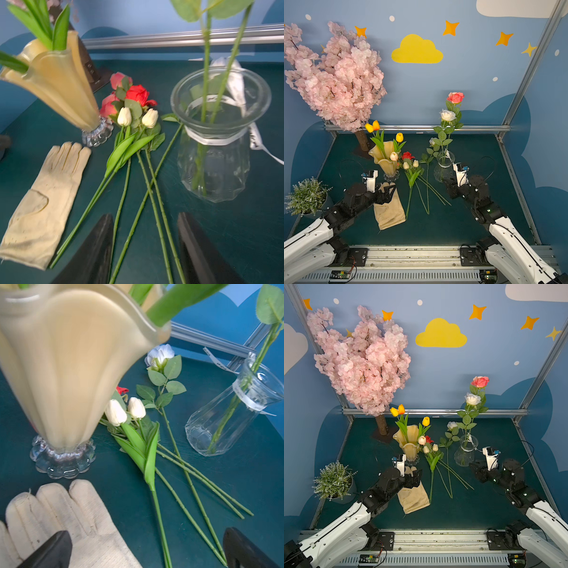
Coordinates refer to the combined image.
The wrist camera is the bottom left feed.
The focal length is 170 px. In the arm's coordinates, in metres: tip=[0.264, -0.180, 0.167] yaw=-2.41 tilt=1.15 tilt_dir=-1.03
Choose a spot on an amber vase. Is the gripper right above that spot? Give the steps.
Amber vase: pixel (67, 366)
Spot straight below the gripper: (101, 550)
Error right in the image ~ -0.064 m
Error up in the image ~ 0.074 m
Image right, in the arm's axes = (cos(yaw), sin(yaw)) = (cos(-2.41), sin(-2.41)) = (-0.744, -0.668)
Image up, in the arm's axes = (-sin(yaw), cos(yaw)) = (0.668, -0.744)
Move = error right * image right + error up * image up = -0.064 * (-0.744, -0.668) + 0.074 * (0.668, -0.744) = (0.097, -0.012) m
Target = tip + move = (0.264, -0.180) + (0.097, -0.012) = (0.361, -0.192) m
Distance to move = sqrt(0.097**2 + (-0.012)**2) = 0.098 m
Lined up (within 0.02 m)? 0.098 >= 0.02, so no
